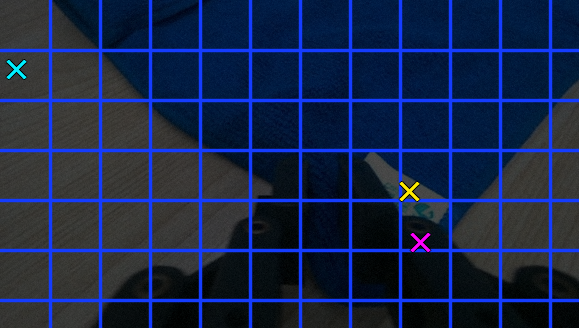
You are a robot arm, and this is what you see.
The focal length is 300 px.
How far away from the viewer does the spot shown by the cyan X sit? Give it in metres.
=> 0.145 m
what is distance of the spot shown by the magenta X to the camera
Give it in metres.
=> 0.063 m
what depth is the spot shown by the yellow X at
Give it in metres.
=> 0.098 m
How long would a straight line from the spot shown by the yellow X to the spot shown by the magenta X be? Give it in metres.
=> 0.038 m
